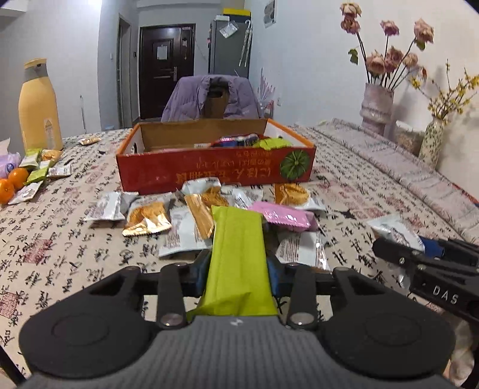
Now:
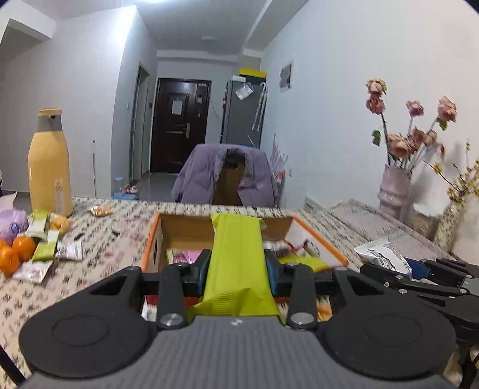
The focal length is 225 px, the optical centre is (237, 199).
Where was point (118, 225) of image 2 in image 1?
[104, 147]
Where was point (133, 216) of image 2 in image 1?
[118, 139]
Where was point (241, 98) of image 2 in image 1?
[226, 36]
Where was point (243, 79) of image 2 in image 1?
[227, 18]
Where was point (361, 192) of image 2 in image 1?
[346, 115]
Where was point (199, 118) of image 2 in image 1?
[186, 60]
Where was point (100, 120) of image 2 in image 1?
[84, 75]
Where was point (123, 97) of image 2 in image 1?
[106, 49]
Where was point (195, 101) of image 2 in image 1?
[181, 45]
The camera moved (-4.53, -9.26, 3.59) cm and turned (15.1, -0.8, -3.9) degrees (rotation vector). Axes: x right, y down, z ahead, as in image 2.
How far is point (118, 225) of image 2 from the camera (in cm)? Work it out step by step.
Same point in image 1: (104, 147)
Lens distortion: too large to triangulate
Depth by eye ≈ 52.1 cm
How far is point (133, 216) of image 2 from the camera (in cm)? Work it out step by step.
Same point in image 1: (118, 139)
Lens distortion: too large to triangulate
Depth by eye ≈ 59.1 cm
